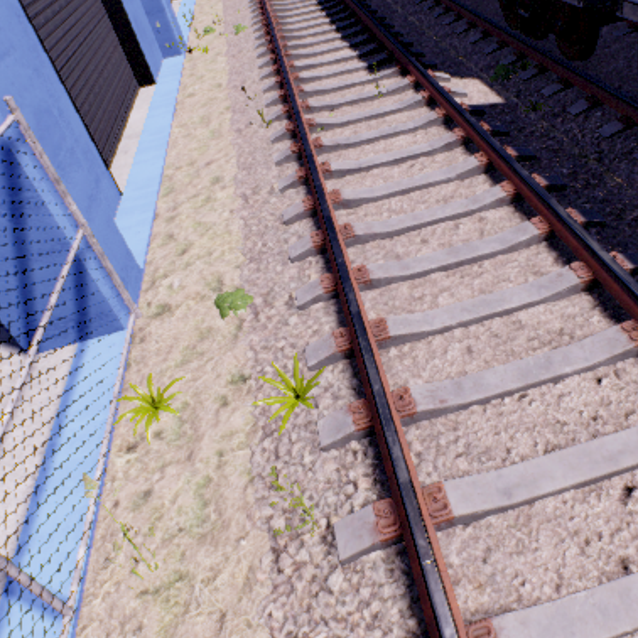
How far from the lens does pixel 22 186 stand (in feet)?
14.6

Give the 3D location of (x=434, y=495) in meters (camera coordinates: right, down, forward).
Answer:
(0.69, 1.02, 3.20)

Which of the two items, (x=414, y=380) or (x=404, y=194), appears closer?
(x=414, y=380)

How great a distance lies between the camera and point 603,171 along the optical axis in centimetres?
567

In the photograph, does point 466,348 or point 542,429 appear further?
point 466,348

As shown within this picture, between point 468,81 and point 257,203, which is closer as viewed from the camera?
point 257,203

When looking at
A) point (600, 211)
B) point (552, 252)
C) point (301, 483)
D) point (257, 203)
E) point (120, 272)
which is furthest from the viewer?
point (257, 203)

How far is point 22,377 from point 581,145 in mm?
6130

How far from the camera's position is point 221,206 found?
23.0 feet

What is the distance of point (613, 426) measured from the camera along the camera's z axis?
3425 mm

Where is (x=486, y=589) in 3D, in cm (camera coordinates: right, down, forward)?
(92, 144, 296)

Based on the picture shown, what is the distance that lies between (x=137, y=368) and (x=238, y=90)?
23.1ft

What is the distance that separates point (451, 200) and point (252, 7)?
500 inches

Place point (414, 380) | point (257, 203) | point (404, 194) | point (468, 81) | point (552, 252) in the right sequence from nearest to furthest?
point (414, 380), point (552, 252), point (404, 194), point (257, 203), point (468, 81)

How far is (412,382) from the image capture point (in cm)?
408

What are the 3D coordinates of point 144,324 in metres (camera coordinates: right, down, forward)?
(-1.66, 0.03, 5.57)

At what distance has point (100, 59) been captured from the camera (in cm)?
945

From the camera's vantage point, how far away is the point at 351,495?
359 cm

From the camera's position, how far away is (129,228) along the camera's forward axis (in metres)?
7.02

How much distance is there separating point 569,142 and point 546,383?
3.98m

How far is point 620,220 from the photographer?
493cm

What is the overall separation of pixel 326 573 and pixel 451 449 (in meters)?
1.06

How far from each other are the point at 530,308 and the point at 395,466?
1931mm
